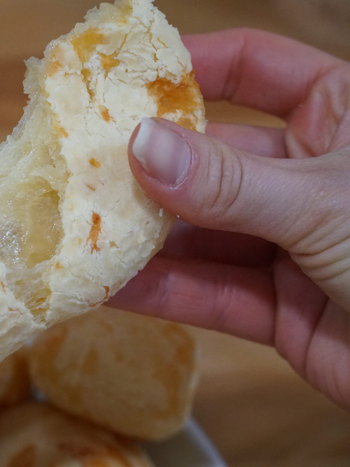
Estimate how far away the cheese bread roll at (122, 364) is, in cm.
80.0
